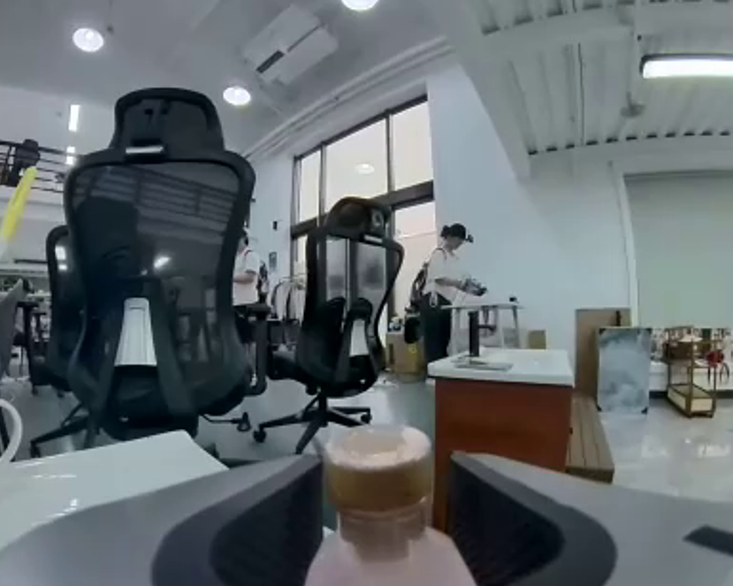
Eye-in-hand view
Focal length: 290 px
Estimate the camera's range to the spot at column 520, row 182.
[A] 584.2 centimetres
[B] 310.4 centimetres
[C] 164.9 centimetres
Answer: [B] 310.4 centimetres
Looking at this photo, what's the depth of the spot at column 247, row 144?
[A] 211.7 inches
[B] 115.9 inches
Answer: [A] 211.7 inches
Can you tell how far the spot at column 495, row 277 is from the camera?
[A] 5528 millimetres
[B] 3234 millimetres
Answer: [B] 3234 millimetres
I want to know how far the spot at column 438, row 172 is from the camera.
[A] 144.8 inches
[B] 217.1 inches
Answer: [A] 144.8 inches
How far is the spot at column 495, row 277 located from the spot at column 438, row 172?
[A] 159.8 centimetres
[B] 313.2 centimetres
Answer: [A] 159.8 centimetres
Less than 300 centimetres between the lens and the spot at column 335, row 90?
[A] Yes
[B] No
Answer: [B] No
